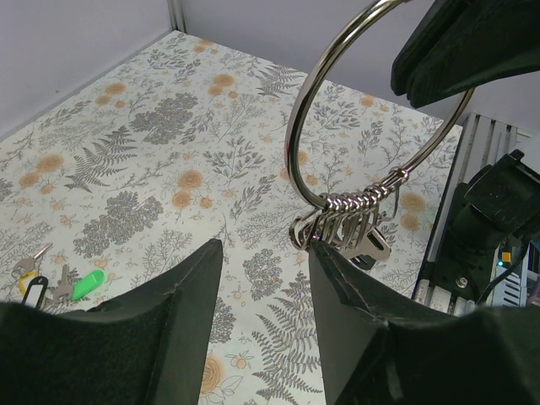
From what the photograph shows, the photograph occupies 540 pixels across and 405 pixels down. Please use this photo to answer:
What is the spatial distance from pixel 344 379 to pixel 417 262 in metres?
0.42

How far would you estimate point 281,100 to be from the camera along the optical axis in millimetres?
660

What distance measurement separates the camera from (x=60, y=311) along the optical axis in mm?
396

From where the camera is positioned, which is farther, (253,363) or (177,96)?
(177,96)

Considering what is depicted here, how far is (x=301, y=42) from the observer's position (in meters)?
0.73

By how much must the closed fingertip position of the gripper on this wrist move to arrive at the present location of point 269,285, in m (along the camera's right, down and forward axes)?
(0.000, 0.084, 0.278)

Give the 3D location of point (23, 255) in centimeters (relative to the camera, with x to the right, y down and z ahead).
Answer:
(-33.7, 6.6, 43.9)

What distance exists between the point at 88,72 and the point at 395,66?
0.76 meters

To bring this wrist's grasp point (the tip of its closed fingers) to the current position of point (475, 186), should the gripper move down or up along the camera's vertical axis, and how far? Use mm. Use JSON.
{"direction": "up", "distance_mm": 42}

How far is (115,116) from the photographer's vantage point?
61.3 centimetres

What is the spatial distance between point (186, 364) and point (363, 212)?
0.347 ft

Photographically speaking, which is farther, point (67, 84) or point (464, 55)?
point (67, 84)

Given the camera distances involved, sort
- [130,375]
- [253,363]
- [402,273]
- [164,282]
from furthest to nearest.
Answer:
[402,273], [253,363], [164,282], [130,375]

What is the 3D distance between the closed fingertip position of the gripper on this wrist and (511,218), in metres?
0.35

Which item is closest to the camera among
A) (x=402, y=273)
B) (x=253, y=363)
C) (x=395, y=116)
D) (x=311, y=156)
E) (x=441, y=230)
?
(x=253, y=363)

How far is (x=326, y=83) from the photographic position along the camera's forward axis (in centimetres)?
70.2

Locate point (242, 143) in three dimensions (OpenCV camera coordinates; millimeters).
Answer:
(-52, -113, 583)

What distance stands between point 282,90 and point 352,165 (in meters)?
0.24

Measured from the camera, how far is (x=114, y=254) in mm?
445

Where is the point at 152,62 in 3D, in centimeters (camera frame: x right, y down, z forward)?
(-26.6, -32.0, 72.3)

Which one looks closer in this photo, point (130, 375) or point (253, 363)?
point (130, 375)

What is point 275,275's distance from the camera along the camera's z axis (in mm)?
436

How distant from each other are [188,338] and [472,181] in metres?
0.41

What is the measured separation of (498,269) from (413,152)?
23.6 cm

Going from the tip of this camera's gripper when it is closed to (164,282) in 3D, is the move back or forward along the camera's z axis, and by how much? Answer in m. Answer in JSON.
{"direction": "back", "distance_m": 0.056}

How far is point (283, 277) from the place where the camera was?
43.5 cm

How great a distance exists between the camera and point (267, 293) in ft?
1.38
